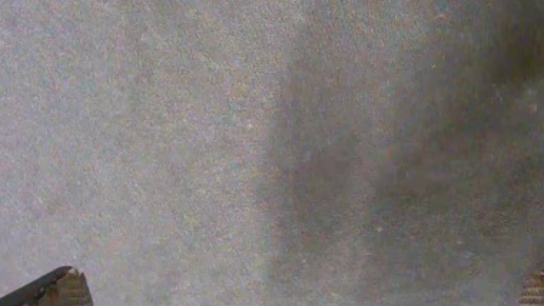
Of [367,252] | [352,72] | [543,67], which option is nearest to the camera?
[543,67]

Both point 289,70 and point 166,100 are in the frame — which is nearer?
point 289,70

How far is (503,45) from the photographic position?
130 millimetres

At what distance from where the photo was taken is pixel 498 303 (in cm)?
15.9

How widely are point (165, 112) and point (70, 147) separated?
0.184ft

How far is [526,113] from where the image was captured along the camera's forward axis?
134 millimetres

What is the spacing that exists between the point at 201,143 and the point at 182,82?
0.025 meters

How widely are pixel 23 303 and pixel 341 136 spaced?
0.354ft

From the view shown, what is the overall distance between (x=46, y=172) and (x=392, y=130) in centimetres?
16.3

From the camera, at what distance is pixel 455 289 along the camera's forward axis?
163 mm

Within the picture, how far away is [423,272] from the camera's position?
166 millimetres

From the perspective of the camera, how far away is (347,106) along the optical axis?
0.511 feet

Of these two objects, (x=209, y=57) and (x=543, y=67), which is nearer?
(x=543, y=67)

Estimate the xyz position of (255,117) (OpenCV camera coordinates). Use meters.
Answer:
(-0.006, -0.013, 0.171)

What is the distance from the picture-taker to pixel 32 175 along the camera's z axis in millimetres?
230

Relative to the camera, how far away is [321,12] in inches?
5.83

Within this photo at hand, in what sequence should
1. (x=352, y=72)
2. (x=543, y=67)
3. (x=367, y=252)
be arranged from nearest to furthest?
1. (x=543, y=67)
2. (x=352, y=72)
3. (x=367, y=252)

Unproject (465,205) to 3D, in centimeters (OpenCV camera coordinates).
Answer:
(6.5, 1.7, 15.1)

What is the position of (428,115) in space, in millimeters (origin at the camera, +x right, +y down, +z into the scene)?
(51, -12, 146)

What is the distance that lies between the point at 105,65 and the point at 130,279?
10.2cm

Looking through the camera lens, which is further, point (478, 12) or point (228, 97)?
point (228, 97)

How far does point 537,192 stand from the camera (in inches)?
5.54

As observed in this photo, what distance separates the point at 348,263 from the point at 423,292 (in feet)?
0.094
